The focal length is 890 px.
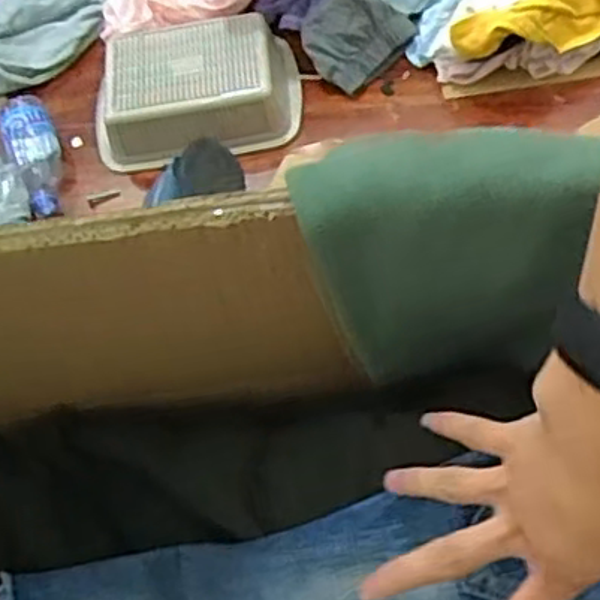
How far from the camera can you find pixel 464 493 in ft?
1.437

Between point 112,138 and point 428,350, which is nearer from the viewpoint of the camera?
point 428,350

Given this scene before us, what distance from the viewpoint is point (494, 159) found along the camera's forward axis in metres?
0.430

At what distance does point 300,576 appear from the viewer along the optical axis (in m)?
0.533

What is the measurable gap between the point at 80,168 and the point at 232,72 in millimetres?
242

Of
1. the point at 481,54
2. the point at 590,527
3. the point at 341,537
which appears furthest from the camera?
the point at 481,54

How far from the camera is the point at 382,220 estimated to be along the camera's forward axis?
1.372 feet

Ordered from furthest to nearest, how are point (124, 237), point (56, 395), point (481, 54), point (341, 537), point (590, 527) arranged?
1. point (481, 54)
2. point (56, 395)
3. point (341, 537)
4. point (124, 237)
5. point (590, 527)

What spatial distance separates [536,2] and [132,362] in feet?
2.473

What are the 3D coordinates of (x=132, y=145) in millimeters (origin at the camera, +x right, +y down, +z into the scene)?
(-211, -196, 1134)

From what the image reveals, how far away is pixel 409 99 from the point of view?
115.4 centimetres

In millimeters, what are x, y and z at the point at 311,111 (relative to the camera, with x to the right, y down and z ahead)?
(16, -245, 1143)

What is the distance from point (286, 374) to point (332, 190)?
21.5 centimetres

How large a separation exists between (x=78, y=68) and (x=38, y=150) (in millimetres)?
167

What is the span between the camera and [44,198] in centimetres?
111.1

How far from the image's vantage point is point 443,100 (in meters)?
1.140

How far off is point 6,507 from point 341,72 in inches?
29.16

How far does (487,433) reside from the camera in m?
0.443

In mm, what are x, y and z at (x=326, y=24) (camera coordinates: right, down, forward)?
(34, -353, 1120)

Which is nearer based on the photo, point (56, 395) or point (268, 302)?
point (268, 302)

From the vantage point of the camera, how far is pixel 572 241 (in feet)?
1.372

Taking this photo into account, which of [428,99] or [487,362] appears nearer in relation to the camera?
[487,362]

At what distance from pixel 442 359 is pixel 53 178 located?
0.761 metres
